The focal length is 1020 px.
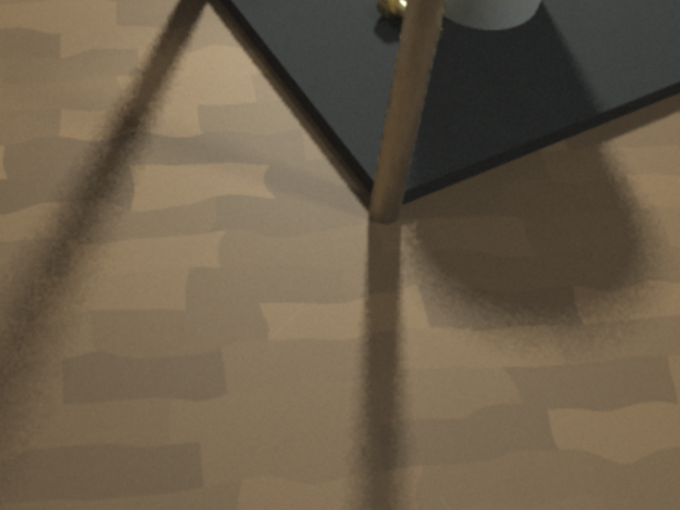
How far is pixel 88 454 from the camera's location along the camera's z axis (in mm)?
326

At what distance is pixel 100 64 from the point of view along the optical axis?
43.7 cm

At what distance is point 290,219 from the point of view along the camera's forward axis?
39.4 centimetres

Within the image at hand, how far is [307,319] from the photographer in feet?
1.201

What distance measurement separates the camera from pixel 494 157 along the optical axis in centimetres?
41.4

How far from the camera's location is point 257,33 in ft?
1.464

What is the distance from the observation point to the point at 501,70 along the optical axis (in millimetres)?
445
